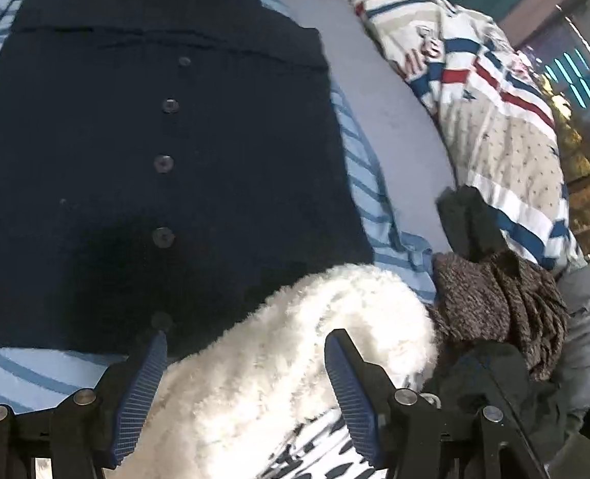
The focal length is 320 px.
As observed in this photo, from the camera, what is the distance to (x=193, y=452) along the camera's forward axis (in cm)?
17.7

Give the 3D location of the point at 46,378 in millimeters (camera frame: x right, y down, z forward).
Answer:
(-216, 125, 196)

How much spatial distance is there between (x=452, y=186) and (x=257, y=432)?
23.16 inches

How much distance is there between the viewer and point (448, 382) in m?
0.340

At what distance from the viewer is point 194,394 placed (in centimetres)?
20.4

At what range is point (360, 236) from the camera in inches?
15.34

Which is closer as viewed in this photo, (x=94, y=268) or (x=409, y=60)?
(x=94, y=268)

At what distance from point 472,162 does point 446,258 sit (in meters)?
0.237

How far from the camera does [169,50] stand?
349mm

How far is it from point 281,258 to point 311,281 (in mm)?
83

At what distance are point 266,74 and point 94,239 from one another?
0.327m

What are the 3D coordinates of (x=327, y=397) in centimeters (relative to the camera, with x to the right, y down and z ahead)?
(2.5, 10.5, 19.4)

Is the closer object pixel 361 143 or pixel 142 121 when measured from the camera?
pixel 142 121

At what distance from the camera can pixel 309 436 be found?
189 mm

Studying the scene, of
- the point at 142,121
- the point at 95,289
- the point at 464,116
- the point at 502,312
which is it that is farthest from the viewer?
the point at 464,116

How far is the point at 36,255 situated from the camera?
0.212m

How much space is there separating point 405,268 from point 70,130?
0.459 m

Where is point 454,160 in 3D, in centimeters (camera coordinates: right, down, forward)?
(34.6, -16.8, 60.2)

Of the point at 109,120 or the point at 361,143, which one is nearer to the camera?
the point at 109,120

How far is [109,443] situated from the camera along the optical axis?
52 mm

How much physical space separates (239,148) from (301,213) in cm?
10.3

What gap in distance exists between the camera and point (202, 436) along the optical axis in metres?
0.180

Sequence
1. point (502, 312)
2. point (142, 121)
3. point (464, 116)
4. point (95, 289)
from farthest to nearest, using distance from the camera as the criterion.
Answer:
point (464, 116) → point (502, 312) → point (142, 121) → point (95, 289)
